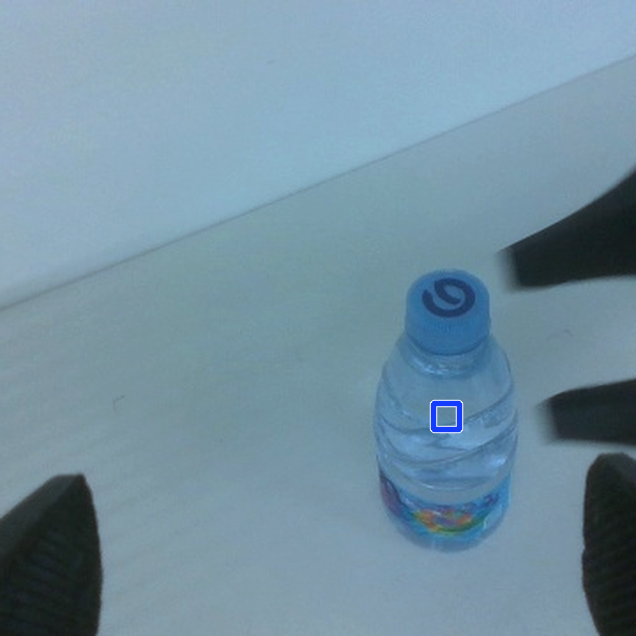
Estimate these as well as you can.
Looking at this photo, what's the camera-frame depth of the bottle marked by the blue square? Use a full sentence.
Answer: The camera is 331 mm from the bottle marked by the blue square.
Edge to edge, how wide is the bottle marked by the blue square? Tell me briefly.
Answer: Best guess: 61 mm.
